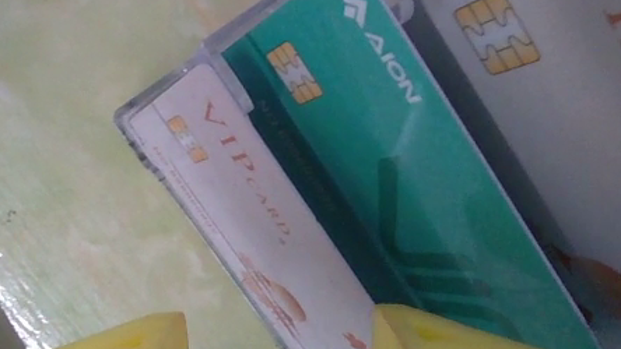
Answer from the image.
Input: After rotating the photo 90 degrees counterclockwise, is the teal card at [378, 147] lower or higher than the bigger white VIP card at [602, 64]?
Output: lower
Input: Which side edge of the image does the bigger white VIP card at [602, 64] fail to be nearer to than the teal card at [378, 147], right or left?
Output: left
